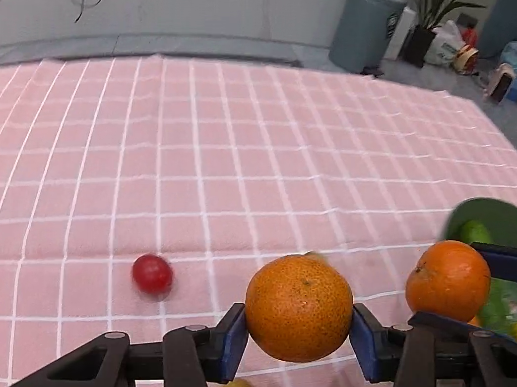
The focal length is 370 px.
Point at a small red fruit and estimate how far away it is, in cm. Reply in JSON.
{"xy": [153, 275], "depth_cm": 23.6}
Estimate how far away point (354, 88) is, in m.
0.538
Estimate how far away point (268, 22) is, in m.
1.476
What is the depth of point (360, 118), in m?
0.479
